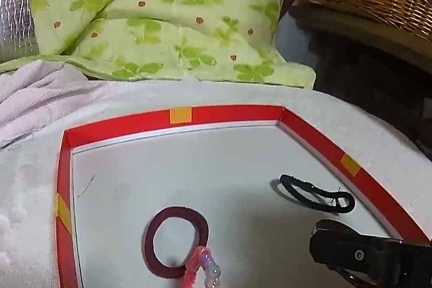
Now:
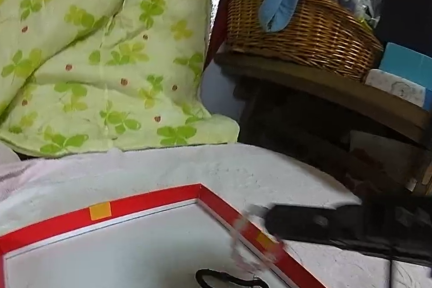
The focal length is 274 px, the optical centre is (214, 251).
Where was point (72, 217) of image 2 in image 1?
[150, 118]
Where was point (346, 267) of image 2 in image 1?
[420, 213]
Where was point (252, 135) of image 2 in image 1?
[328, 86]
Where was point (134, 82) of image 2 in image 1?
[209, 21]
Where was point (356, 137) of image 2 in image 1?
[430, 106]
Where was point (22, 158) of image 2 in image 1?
[92, 80]
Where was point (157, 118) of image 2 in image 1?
[233, 57]
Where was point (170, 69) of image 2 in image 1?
[245, 14]
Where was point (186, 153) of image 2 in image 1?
[263, 89]
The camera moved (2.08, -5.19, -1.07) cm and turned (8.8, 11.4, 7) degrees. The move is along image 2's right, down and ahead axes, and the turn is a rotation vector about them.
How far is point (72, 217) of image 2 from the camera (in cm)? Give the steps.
Match in image 1: (150, 118)
Lens distortion: too large to triangulate
Estimated depth ≈ 26.8 cm
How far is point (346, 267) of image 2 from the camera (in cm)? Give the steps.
Match in image 1: (420, 213)
Lens distortion: too large to triangulate
Estimated depth ≈ 33.6 cm
